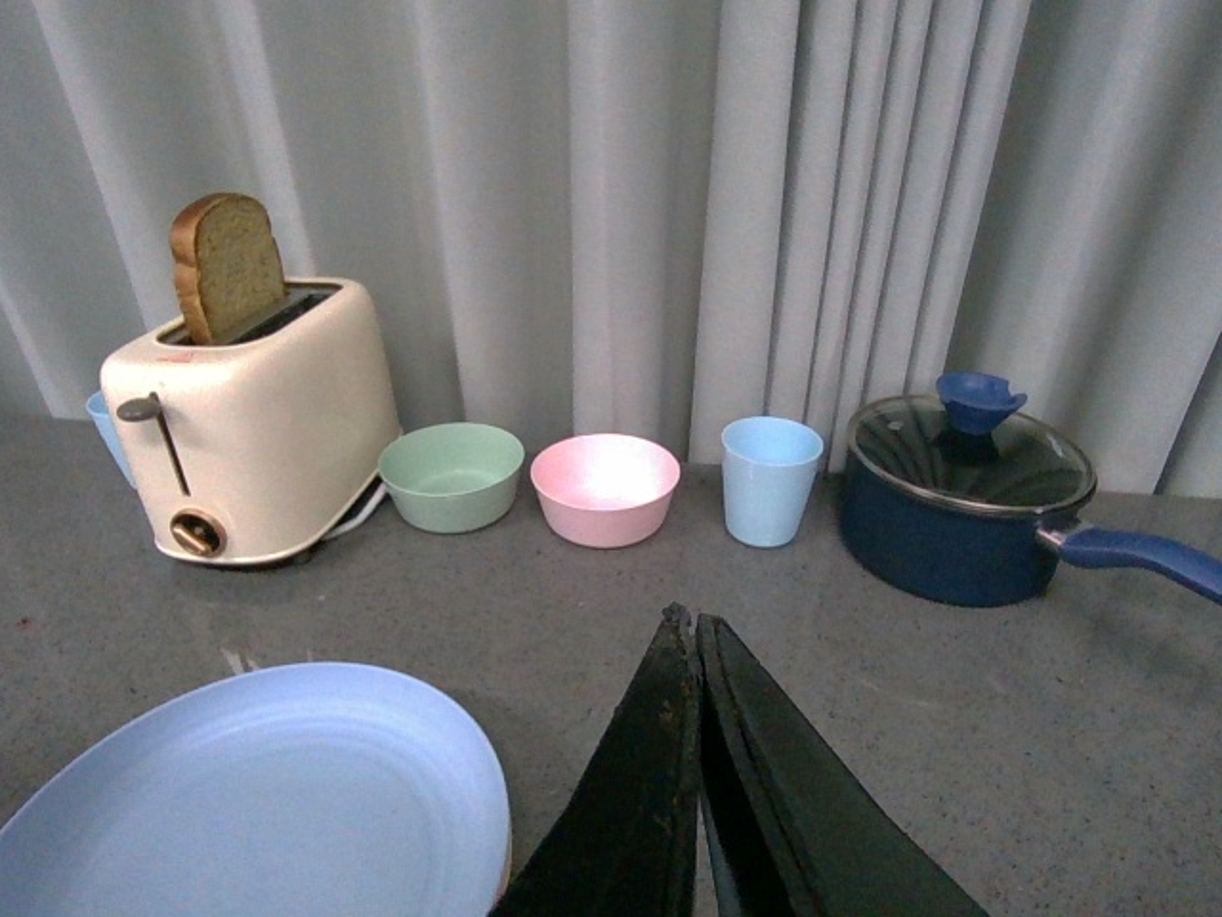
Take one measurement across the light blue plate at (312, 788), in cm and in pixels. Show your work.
True size ≈ 21.1 cm
Edges: (41, 789), (505, 789)
Apparent size = 505 - 41 = 464 px
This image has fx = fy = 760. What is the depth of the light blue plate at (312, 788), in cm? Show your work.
Distance = focal length * true size / apparent size = 760 * 21.1 / 464 = 34.6 cm
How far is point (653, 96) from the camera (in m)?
0.54
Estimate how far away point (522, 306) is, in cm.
65.5
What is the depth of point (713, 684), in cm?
8.3
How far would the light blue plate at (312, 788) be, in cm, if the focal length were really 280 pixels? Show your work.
Distance = focal length * true size / apparent size = 280 * 21.1 / 464 = 12.7 cm
